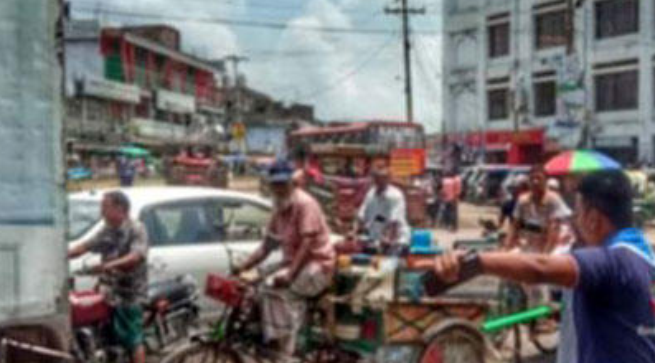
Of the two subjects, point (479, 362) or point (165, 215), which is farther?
point (165, 215)

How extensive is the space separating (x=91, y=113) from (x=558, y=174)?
5082 cm

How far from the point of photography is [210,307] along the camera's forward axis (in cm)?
904

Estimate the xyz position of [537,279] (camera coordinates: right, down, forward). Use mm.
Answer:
(634, 297, 2806)

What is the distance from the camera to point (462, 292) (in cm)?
803

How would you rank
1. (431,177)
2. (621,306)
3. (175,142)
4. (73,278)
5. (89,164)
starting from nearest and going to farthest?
(621,306) → (73,278) → (431,177) → (89,164) → (175,142)

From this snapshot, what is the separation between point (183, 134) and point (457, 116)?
24.6 metres

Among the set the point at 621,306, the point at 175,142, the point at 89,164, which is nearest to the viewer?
the point at 621,306

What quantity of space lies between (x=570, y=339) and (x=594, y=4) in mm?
48536

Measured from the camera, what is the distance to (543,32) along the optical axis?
53.8 metres

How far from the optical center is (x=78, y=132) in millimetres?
54003

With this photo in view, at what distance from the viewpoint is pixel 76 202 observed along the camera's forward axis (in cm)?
913

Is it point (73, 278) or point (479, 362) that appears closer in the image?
point (479, 362)

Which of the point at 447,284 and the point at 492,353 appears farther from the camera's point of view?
the point at 492,353

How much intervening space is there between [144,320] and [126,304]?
1.31 feet

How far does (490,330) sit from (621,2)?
45.1 metres

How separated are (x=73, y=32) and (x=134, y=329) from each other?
59417 millimetres

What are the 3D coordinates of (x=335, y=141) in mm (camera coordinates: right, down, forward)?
(290, -1358, 31911)

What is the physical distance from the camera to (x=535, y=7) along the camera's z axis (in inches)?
2128

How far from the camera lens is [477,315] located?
6.97 meters

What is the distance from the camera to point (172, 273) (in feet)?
28.6

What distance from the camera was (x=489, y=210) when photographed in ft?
113

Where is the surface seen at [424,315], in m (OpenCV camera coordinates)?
(0.69, 0.96, 6.64)
